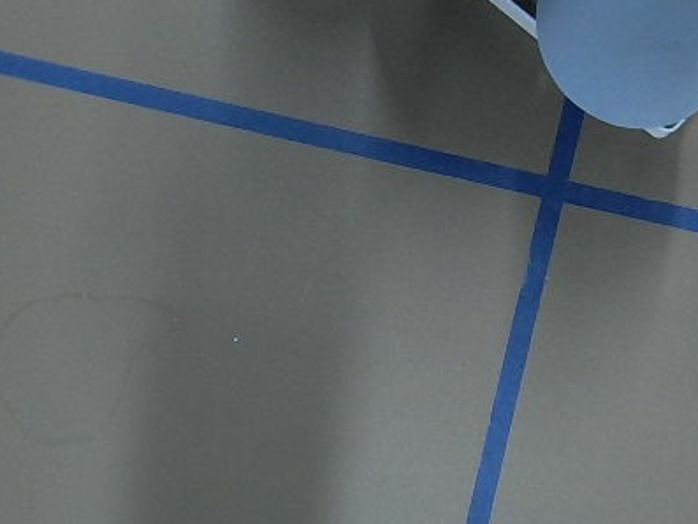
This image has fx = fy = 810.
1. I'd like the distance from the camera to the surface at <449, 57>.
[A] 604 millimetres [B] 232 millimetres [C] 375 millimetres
C
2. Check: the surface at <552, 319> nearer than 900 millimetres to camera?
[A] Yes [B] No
A
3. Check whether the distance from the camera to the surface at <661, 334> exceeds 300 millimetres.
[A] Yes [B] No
A
